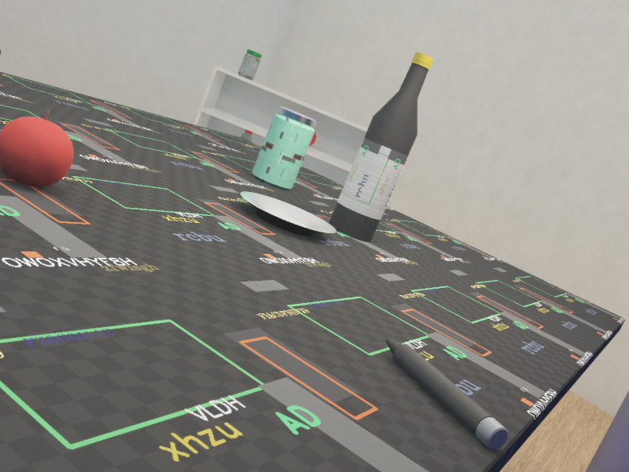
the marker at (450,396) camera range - 47.8cm.
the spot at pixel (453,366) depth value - 59.6cm.
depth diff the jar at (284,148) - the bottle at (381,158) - 19.5cm.
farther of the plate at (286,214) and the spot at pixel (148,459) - The plate at (286,214).
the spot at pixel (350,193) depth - 103.6cm.
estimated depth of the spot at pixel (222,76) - 248.3cm.
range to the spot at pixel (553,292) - 138.0cm.
